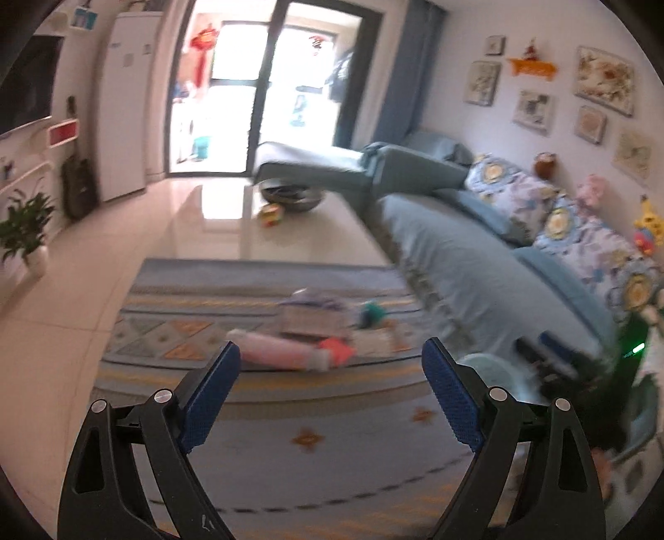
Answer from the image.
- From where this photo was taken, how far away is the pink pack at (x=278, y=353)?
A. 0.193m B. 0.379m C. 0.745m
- B
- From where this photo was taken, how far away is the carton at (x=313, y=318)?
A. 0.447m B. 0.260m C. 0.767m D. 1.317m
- A
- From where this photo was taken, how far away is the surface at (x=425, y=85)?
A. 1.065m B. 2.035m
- B
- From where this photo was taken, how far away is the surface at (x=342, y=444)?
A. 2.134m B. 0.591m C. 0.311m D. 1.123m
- C
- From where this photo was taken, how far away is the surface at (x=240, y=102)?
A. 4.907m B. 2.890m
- B
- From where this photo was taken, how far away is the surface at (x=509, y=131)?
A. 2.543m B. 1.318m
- B
